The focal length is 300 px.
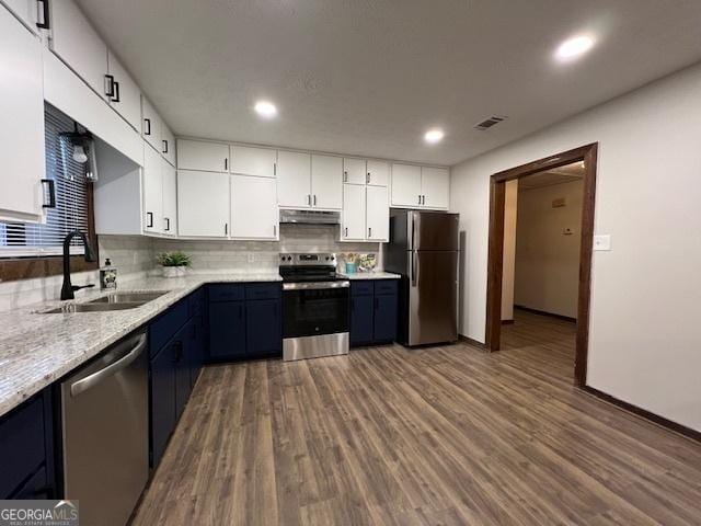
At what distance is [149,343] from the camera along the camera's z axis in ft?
5.02

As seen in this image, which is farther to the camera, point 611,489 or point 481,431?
point 481,431

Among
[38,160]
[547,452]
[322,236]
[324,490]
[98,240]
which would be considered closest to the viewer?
[38,160]

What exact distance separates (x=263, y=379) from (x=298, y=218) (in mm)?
1838

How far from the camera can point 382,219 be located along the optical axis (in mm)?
3951

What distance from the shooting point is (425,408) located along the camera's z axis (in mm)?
2320

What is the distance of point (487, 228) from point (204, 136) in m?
3.39

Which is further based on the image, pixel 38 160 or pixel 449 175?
pixel 449 175

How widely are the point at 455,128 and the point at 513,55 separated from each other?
112 centimetres

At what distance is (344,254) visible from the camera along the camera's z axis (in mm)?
4062

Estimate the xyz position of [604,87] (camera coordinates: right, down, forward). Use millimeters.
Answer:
(1854, -1285, 2176)

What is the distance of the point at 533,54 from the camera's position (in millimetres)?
1802

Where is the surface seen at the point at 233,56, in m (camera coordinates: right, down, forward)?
(-0.73, -1.29, 1.85)

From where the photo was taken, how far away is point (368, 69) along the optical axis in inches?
78.0

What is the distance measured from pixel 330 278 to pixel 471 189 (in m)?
2.19

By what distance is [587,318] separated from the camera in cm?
256

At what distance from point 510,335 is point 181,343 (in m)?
4.15

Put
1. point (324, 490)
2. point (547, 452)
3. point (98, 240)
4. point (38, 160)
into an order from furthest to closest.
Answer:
point (98, 240) > point (547, 452) > point (324, 490) > point (38, 160)

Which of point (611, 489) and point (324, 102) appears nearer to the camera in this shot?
point (611, 489)

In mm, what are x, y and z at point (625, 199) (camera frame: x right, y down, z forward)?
(2123, -485, 2293)

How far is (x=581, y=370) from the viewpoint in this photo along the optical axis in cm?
261

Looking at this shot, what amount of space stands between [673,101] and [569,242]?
3.64 metres

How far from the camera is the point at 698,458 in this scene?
1762 mm
